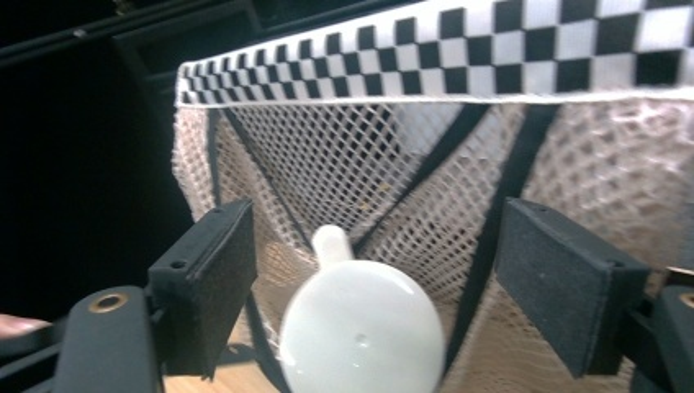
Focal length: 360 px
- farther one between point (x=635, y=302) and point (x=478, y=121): point (x=478, y=121)
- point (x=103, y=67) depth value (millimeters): 1022
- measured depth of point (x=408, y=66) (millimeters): 122
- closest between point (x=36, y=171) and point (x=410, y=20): point (x=410, y=20)
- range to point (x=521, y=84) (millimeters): 100
